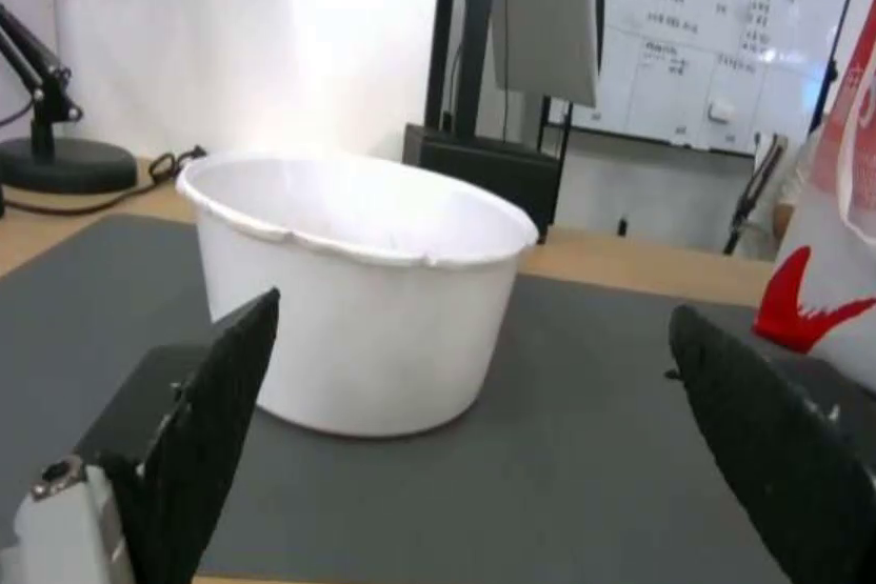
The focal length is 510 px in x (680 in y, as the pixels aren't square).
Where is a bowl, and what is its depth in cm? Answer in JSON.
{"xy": [361, 288], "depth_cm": 26.3}
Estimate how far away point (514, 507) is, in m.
0.282
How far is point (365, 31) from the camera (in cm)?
76.3
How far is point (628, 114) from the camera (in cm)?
280.5
